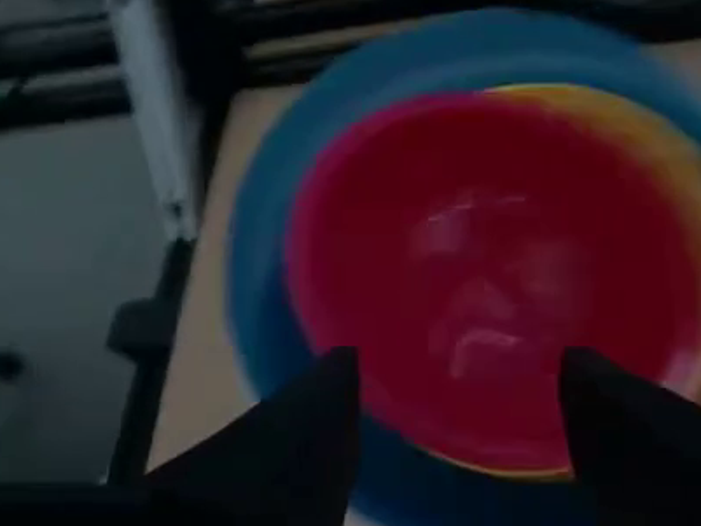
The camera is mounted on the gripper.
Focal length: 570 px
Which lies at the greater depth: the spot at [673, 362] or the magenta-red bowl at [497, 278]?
the magenta-red bowl at [497, 278]
